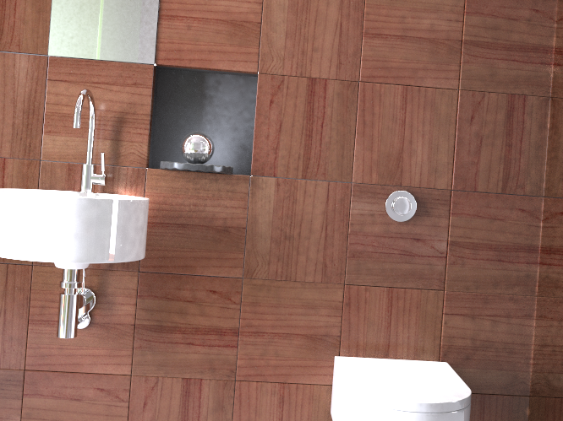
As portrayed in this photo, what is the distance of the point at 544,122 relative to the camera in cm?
232

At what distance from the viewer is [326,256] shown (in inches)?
92.0

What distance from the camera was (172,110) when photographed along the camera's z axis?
95.6 inches

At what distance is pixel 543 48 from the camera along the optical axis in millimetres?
2307

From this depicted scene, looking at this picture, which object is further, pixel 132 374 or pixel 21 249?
pixel 132 374

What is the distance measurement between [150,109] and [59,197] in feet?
1.69

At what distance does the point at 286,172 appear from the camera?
7.63ft

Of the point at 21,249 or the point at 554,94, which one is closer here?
the point at 21,249

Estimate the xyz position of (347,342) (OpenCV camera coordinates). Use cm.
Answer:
(21, 41, 235)

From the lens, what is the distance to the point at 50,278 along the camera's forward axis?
2.33m

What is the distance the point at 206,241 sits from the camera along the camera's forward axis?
2333mm

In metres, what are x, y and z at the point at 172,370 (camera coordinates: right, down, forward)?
(-0.33, 0.49, 2.35)

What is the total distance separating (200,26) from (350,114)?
53 centimetres

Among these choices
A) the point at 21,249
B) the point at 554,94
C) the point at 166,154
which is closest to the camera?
the point at 21,249

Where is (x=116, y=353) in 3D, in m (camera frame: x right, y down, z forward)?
(-0.50, 0.43, 2.34)

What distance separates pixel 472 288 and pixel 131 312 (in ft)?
3.48

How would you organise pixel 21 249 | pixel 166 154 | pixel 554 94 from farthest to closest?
pixel 166 154 → pixel 554 94 → pixel 21 249

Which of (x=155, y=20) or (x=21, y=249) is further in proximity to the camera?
(x=155, y=20)

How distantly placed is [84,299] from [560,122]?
1525mm

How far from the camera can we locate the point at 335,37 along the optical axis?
2.31 meters

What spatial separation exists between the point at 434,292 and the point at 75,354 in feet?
3.67

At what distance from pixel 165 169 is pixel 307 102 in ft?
1.67

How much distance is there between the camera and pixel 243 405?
2.36m
